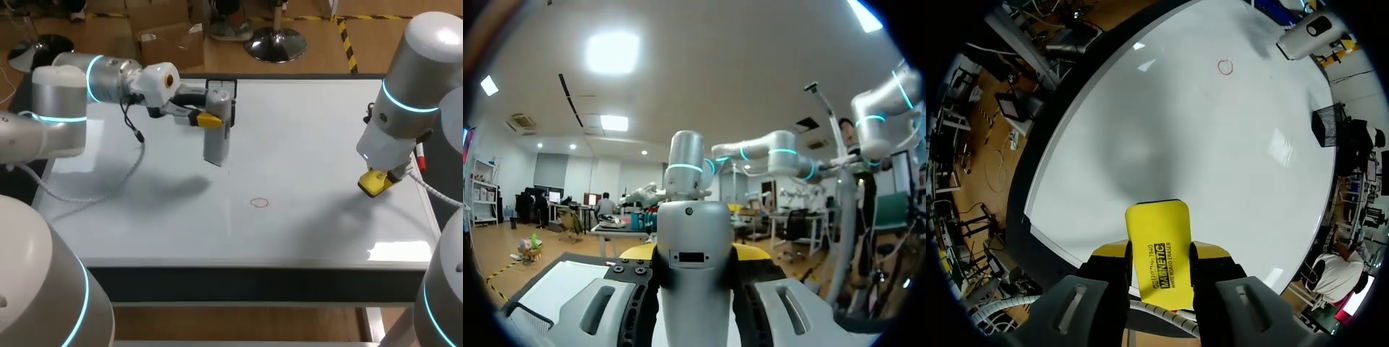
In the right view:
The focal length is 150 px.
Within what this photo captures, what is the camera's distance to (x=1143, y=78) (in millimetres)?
173

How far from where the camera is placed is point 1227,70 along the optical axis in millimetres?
183

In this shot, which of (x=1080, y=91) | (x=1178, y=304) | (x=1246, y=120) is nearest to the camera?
(x=1178, y=304)

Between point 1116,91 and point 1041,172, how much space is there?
151 millimetres

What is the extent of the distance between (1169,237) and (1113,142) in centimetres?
12.7

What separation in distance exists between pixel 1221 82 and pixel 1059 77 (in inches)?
34.17

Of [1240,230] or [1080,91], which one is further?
[1240,230]

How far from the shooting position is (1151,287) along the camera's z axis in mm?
94

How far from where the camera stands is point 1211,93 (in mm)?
182

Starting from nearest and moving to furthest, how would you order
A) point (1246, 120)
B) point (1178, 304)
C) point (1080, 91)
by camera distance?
point (1178, 304) → point (1080, 91) → point (1246, 120)

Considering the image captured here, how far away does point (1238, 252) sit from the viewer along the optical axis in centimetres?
19.4

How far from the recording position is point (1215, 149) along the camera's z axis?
0.18m

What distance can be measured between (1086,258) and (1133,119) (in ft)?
0.65

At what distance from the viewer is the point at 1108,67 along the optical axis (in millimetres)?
168

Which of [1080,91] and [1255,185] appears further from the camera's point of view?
[1255,185]

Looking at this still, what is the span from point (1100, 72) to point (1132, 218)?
200 millimetres

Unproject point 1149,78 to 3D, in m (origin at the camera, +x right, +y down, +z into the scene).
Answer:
(-0.016, -0.133, 0.174)

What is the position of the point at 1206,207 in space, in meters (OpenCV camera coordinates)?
(0.058, 0.039, 0.186)

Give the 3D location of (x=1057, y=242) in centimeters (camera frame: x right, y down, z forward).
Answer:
(-15.2, 9.5, 17.0)

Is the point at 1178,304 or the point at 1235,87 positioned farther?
the point at 1235,87

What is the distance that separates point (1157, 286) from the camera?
0.307ft

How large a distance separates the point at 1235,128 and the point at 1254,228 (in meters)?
0.15

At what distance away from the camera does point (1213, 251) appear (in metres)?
0.08
